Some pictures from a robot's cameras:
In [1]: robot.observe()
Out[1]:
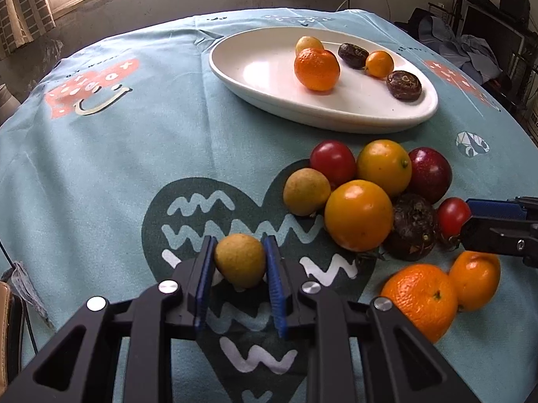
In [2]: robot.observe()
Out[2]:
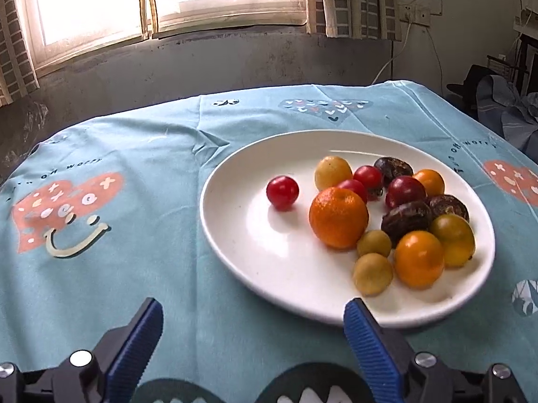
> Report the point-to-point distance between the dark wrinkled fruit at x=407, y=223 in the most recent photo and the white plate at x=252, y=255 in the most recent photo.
I get 11.5cm.
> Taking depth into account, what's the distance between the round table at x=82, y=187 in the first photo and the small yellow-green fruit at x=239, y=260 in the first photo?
That's roughly 13.5cm.
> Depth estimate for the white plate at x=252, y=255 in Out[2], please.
Depth: 21.1cm.
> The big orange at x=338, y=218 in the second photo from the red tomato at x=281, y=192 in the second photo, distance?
About 6.5cm apart.
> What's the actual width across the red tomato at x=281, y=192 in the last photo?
Around 2.9cm, I'd say.
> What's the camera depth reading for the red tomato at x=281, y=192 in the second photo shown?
Roughly 24.7cm from the viewpoint.
